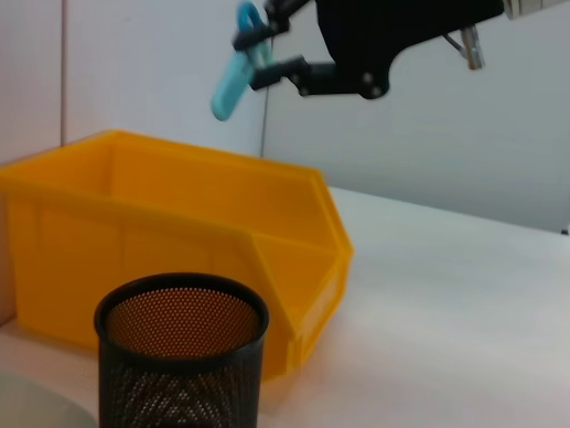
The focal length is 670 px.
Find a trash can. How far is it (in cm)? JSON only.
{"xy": [136, 228], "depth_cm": 41.6}
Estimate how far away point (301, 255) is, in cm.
52.8
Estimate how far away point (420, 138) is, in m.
0.86
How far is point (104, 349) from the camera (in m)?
0.30
